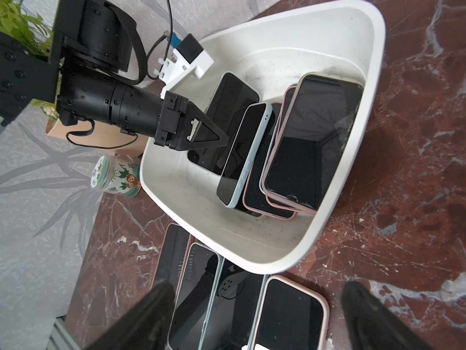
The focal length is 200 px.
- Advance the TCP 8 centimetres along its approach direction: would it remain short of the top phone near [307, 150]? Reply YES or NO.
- YES
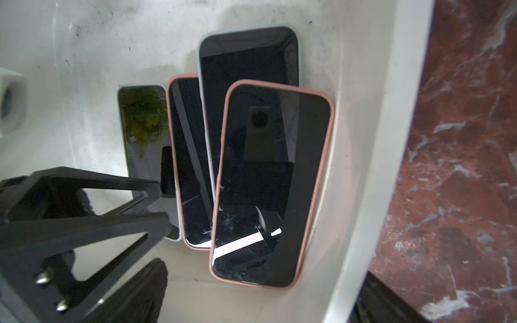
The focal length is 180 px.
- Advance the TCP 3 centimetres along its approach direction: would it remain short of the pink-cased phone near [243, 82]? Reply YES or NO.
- YES
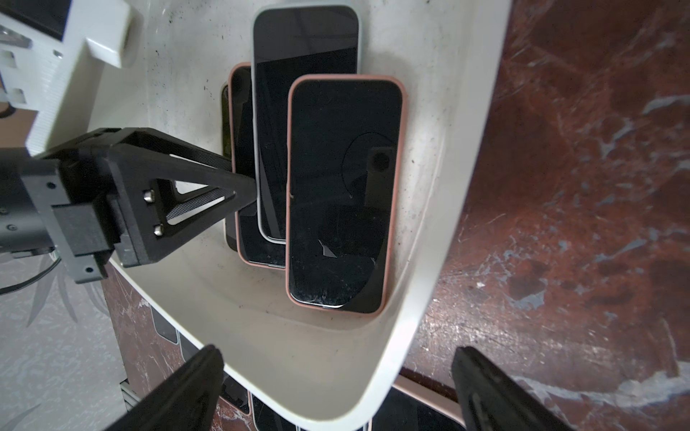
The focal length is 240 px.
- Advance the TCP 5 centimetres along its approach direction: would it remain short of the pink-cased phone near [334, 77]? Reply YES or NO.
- YES
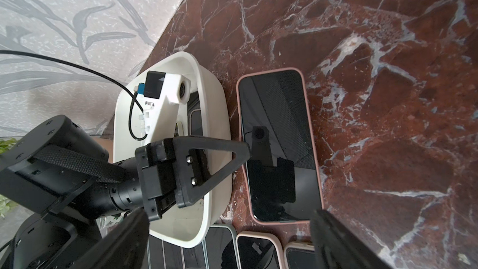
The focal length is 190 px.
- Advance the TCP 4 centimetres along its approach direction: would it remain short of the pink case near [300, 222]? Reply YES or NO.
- YES
